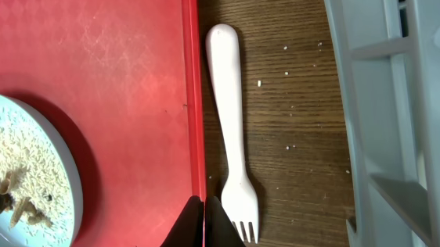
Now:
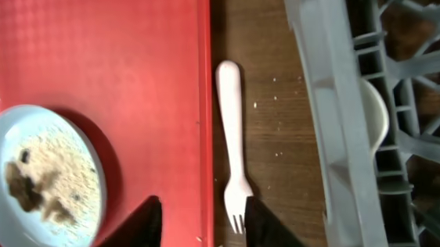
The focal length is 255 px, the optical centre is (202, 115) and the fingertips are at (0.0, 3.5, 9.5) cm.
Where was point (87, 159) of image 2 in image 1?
[56, 153]
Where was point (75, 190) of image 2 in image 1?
[47, 189]
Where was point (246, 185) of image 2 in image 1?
[248, 184]
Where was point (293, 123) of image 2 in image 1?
[311, 107]
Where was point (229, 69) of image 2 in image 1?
[223, 35]
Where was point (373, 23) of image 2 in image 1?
out of view
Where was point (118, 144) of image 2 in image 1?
[92, 137]
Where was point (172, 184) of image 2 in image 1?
[159, 183]
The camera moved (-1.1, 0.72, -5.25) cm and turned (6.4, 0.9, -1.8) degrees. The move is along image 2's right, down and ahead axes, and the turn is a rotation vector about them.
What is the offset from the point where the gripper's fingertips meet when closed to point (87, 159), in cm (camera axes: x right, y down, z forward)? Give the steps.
In image 1: (56, 153)
Lens distortion: small
Corrected for the turn = (56, 153) rotated by (-6.4, -0.9, 1.8) degrees = (46, 178)
Shift in x = 46 - 87 = -41 px
Pixels from centre = 46 - 202 = -156 px
Depth = (focal length × move right - pixels from centre × move ahead) / shift = (255 × (-1.1) - (-156) × (-5.25)) / (-41) = (-280.5 - 819) / (-41) = -1099.5 / (-41) = 26.8 cm
Right of the camera = (x - centre x) × depth / focal length = (87 - 202) × 26.8 / 255 = -12.1 cm
Down from the camera = (y - centre y) × depth / focal length = (159 - 115) × 26.8 / 255 = 4.6 cm
Offset = (right, down, depth) - fingertips = (-12.1, 4.6, 26.8) - (0.0, 3.5, 9.5) = (-12.1, 1.1, 17.3) cm
If I closed now, would that point be between the fingertips? no
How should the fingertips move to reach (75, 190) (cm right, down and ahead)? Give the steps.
In image 1: (47, 189)
Lens distortion: small
Corrected for the turn = (47, 189) rotated by (-6.4, -0.9, 1.8) degrees = (32, 217)
Shift in x = 32 - 75 = -43 px
Pixels from centre = 32 - 202 = -170 px
Depth = (focal length × move right - pixels from centre × move ahead) / shift = (255 × (-1.1) - (-170) × (-5.25)) / (-43) = (-280.5 - 892.5) / (-43) = -1173 / (-43) = 27.3 cm
Right of the camera ≈ -13.8 cm
Down from the camera ≈ 8.1 cm
Offset = (right, down, depth) - fingertips = (-13.8, 8.1, 27.3) - (0.0, 3.5, 9.5) = (-13.8, 4.6, 17.8) cm
If I closed now, would that point be between the fingertips? no
